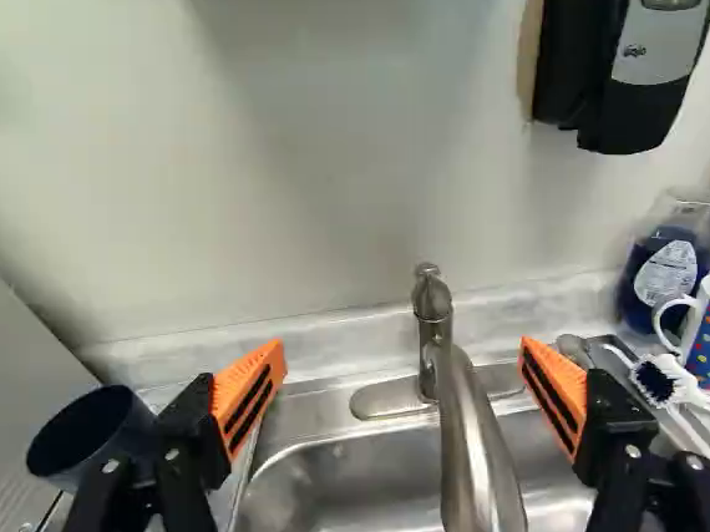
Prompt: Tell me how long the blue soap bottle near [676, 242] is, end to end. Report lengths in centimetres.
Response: 21.5 cm

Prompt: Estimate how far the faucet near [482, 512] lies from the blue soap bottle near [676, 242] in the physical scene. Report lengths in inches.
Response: 16.3 in

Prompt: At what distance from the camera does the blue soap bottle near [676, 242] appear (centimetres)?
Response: 37.8 cm

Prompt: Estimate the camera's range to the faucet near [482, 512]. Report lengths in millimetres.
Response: 171 mm

